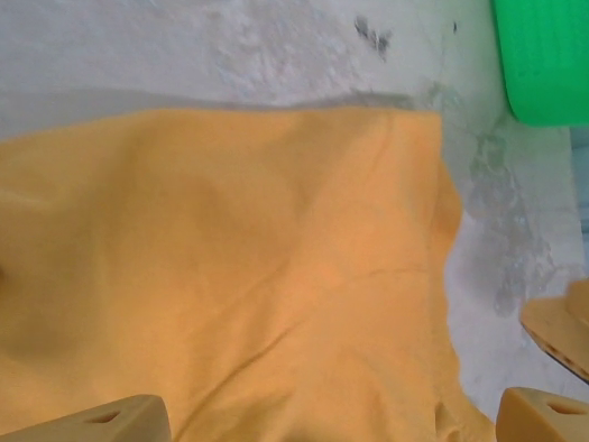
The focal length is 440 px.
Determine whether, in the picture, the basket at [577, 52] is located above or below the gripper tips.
above
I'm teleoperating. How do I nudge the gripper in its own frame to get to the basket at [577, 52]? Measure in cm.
right 17.3 centimetres / up 6.4 centimetres / forward 26.5 centimetres
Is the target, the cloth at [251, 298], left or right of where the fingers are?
left
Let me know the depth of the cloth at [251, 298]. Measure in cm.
15.6 centimetres
